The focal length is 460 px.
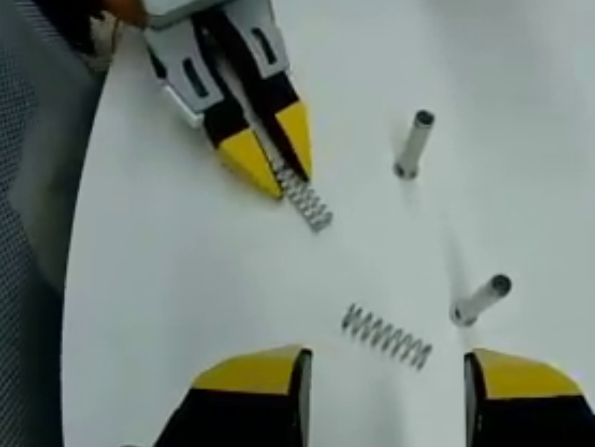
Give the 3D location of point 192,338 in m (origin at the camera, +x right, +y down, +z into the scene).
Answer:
(-0.062, 0.067, 0.253)

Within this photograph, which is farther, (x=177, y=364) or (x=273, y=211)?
(x=273, y=211)

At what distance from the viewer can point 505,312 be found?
256mm

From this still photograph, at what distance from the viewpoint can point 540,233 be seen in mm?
278

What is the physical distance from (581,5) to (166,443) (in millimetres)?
538

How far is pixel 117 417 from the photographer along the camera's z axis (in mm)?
232

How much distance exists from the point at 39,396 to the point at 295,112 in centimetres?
25.6

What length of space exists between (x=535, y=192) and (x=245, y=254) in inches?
8.02

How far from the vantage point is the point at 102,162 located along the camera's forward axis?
301 mm

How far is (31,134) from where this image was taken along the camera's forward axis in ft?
0.909

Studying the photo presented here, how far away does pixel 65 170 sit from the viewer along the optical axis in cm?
31.0

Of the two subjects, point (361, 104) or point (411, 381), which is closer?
point (411, 381)

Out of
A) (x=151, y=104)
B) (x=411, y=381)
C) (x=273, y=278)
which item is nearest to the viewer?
(x=411, y=381)

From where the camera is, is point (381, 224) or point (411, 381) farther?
point (381, 224)

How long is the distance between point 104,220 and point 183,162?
0.068 metres

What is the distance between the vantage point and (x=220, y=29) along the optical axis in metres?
0.280

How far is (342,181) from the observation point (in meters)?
0.296

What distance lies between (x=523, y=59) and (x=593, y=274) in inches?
8.02

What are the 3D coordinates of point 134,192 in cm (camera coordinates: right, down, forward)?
(-11.0, -1.8, 29.1)

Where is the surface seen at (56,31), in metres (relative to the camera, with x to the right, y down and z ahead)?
(-0.191, -0.135, 0.291)

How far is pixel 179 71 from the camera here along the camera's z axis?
258 millimetres

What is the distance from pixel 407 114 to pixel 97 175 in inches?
8.95

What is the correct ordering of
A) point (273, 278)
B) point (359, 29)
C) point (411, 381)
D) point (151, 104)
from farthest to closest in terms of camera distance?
1. point (359, 29)
2. point (151, 104)
3. point (273, 278)
4. point (411, 381)
